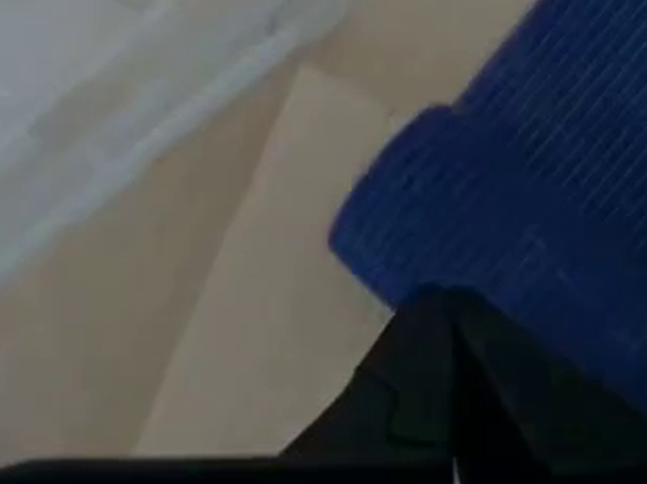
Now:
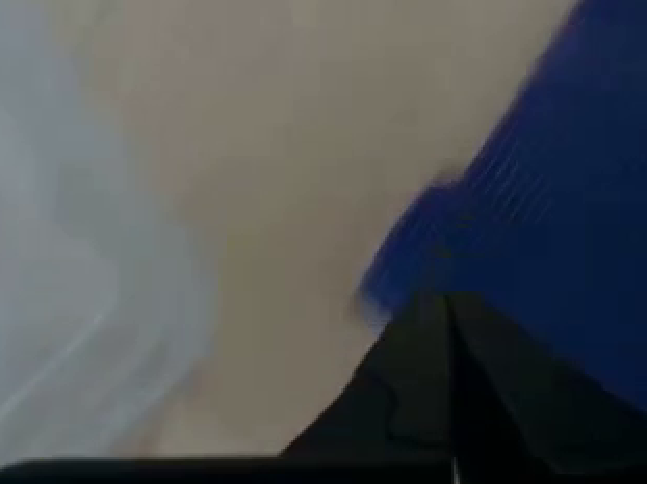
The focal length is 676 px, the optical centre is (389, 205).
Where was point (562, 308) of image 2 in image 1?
out of view
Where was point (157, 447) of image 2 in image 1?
[281, 111]
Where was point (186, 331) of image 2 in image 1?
out of view
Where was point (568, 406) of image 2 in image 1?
on the gripper
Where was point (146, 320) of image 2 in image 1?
out of view
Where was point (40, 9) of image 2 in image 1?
out of view
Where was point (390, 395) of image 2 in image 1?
on the gripper
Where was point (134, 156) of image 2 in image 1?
out of view
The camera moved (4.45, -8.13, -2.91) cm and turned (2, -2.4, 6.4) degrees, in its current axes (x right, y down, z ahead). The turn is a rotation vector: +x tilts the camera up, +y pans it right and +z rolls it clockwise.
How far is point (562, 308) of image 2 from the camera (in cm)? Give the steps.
Same point in image 1: out of view, so can't triangulate
Estimated depth ≈ 14.4 cm
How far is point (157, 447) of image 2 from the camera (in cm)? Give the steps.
Same point in image 1: (281, 111)
Lens distortion: small
Without the rotation = (281, 111) rotated by (-2, 2.4, -6.4) degrees = (302, 146)
Shift in y = 146 - 447 = -301 px
Pixels from centre = 146 - 205 = -59 px
Depth = (focal length · move down - pixels from centre · move ahead) / shift = (676 · (-8.13) - (-59) · (-2.91)) / (-301) = (-5495.88 - 171.69) / (-301) = -5667.57 / (-301) = 18.8 cm
